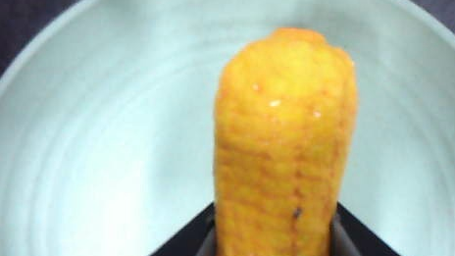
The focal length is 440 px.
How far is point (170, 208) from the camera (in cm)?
16.9
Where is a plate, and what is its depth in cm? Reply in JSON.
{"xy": [85, 163], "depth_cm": 16.6}
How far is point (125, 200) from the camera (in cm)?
16.9
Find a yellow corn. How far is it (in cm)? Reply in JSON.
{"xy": [286, 100], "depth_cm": 9.8}
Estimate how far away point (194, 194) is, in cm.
16.9
